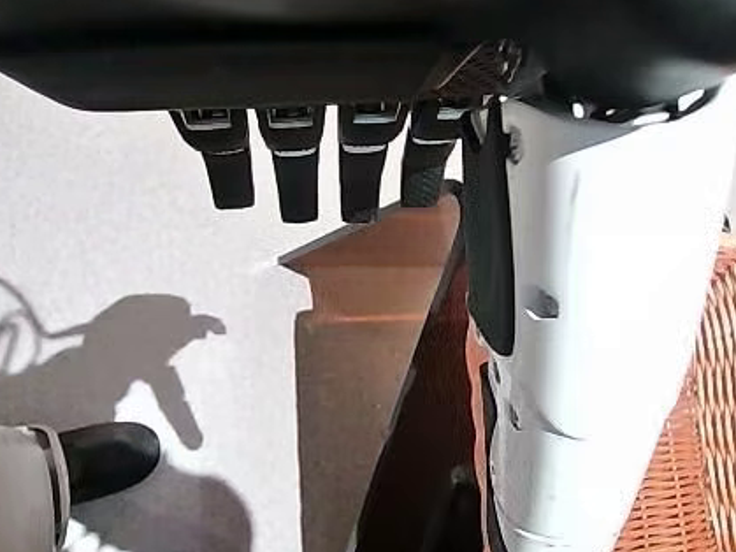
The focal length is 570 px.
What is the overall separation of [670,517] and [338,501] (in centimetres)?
32.5

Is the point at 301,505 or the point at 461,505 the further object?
the point at 301,505

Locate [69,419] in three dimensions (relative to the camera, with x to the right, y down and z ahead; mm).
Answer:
(-277, 132, 512)

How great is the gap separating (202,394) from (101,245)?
187 mm

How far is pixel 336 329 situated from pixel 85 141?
1.138 ft

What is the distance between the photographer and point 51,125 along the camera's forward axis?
1.888 ft

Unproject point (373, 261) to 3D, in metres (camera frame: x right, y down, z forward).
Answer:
(0.005, -0.018, 0.676)

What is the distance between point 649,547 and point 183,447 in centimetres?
39.6

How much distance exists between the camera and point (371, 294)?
0.69 meters

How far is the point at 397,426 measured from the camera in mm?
417

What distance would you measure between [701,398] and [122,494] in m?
0.48

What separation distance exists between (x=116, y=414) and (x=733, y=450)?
1.623 feet

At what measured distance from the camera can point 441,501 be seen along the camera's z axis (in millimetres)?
354

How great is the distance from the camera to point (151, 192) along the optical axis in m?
0.61

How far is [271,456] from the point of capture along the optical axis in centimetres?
58.3

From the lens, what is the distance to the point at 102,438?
488 mm

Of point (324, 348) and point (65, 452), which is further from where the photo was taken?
point (324, 348)

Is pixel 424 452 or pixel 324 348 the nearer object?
pixel 424 452

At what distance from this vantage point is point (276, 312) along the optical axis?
637 mm

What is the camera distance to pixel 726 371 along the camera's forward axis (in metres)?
0.40

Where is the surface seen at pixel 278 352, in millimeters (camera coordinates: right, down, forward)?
(-100, 84, 622)
